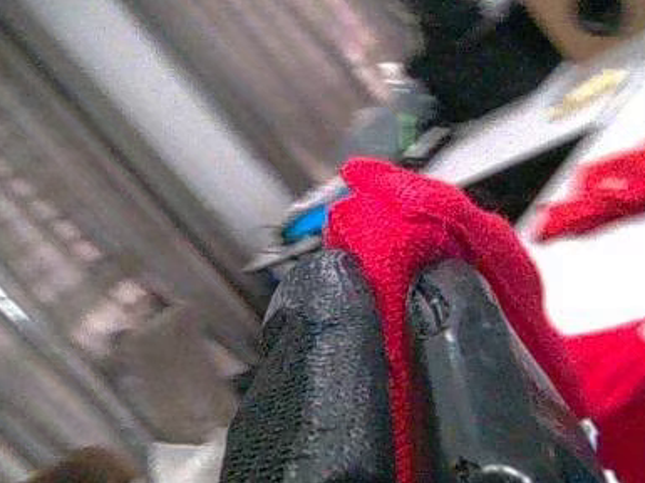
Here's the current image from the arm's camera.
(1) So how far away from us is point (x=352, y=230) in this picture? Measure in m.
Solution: 0.090
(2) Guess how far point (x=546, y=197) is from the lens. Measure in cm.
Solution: 87.6
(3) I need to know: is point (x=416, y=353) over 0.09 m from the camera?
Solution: No
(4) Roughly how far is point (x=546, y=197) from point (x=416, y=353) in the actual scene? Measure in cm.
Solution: 85.5
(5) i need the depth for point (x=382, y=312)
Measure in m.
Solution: 0.077
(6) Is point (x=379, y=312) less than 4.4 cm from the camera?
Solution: No
